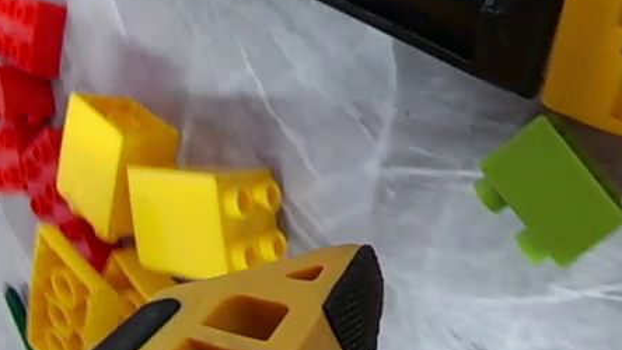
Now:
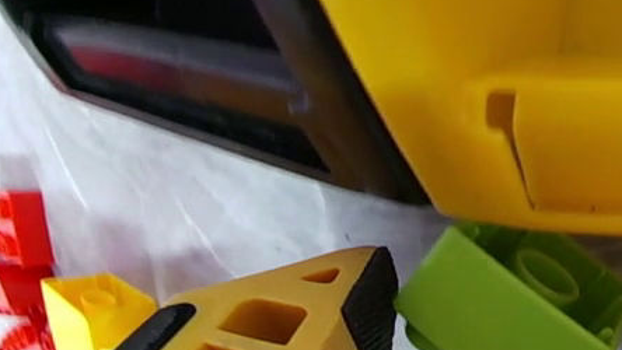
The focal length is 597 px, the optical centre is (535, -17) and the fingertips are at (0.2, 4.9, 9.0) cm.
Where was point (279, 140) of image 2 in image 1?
[424, 27]
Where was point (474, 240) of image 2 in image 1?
[554, 127]
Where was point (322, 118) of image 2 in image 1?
[503, 23]
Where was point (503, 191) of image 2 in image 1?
[602, 98]
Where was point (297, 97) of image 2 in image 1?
[491, 4]
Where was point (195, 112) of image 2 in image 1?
out of view
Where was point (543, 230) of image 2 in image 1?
[607, 130]
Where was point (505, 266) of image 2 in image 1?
[570, 148]
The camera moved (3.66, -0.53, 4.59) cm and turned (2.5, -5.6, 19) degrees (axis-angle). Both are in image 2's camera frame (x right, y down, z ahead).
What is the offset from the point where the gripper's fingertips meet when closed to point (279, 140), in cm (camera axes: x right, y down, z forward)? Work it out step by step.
Match in image 1: (424, 27)
Lens distortion: too large to triangulate
Estimated depth ~ 8.7 cm
Right of the camera ~ -4.1 cm
Down from the camera ~ 2.5 cm
From the fingertips = (right, down, depth) - fingertips = (-4.1, 2.5, 8.7) - (0.2, 4.9, 9.0) = (-4.3, -2.4, -0.3) cm
Between the fingers? no
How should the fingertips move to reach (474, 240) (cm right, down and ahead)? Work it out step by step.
Match in image 1: (554, 127)
Lens distortion: small
With the camera's turn undone = (554, 127) rotated by (-2.5, 5.6, -19) degrees = (664, 132)
Parallax in x = 664 - 474 = 190 px
Pixels from centre = 664 - 535 = 129 px
Depth = (focal length * move right - pixels from centre * move ahead) / parallax = (597 * 3.66 - 129 * 4.59) / 190 = (2185.02 - 592.11) / 190 = 1592.91 / 190 = 8.4 cm
Right of the camera ~ -0.9 cm
Down from the camera ~ 3.9 cm
From the fingertips = (right, down, depth) - fingertips = (-0.9, 3.9, 8.4) - (0.2, 4.9, 9.0) = (-1.1, -1.0, -0.6) cm
Between the fingers? maybe
